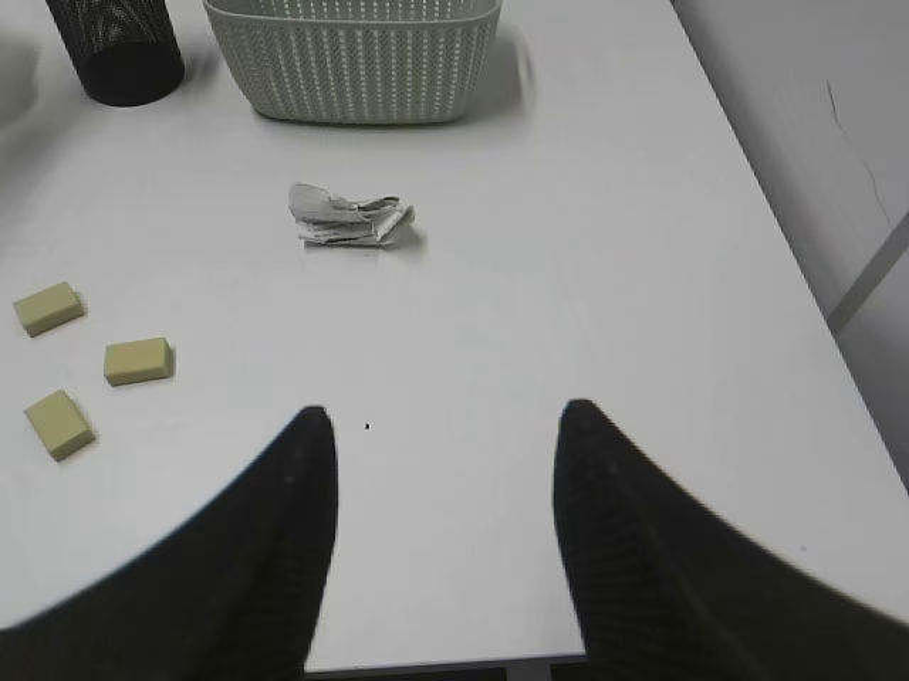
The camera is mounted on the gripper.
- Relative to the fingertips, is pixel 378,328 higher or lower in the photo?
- higher
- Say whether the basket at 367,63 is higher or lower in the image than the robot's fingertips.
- higher
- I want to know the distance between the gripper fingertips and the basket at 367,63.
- 39.5 cm
